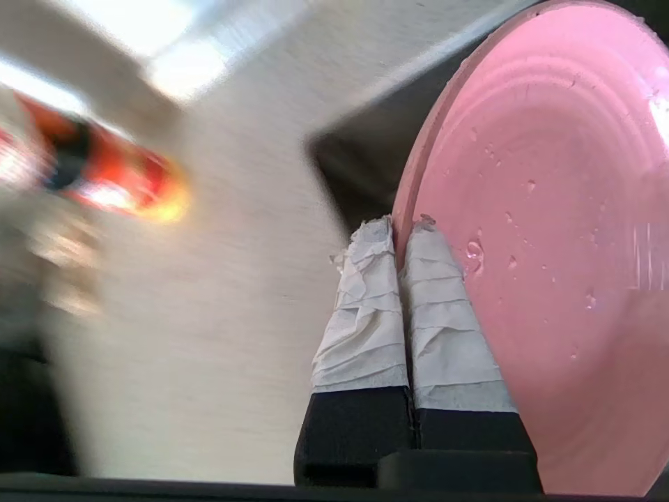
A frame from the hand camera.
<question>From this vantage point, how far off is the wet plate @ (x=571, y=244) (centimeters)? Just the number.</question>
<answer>19.2</answer>
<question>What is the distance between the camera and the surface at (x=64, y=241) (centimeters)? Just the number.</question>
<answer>38.0</answer>
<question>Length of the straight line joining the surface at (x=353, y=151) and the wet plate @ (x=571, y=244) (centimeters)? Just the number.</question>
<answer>23.0</answer>
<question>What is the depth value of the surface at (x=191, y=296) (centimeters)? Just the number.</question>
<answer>37.2</answer>
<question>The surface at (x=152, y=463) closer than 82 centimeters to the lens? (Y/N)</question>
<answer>Y</answer>
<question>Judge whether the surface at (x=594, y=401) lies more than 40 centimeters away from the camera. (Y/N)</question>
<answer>N</answer>
